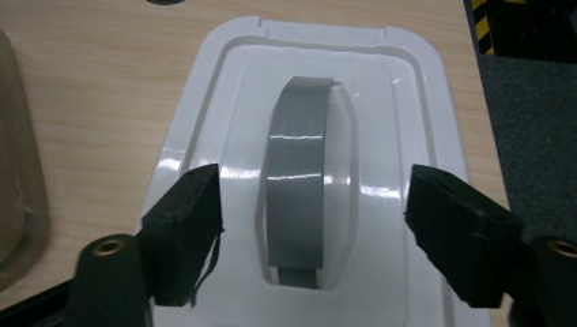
Between the spot at pixel (349, 198) and the spot at pixel (327, 22), the nearer to the camera turns out to be the spot at pixel (349, 198).
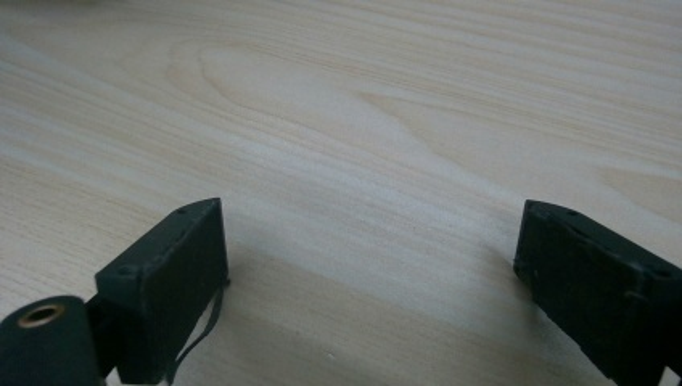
Between the spot at pixel (235, 242) and the spot at pixel (505, 124), the nearer to the camera turns out to be the spot at pixel (235, 242).
